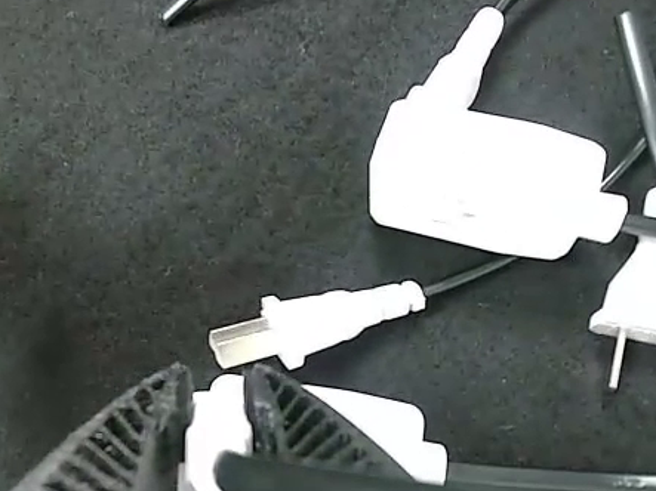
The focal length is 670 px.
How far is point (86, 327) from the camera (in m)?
0.183
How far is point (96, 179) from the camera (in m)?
0.192
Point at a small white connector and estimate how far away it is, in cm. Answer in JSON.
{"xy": [317, 324], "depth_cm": 15.8}
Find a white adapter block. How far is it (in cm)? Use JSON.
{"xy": [487, 184], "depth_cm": 14.7}
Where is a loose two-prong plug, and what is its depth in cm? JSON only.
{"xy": [653, 309], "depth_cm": 15.2}
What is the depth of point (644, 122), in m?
0.162
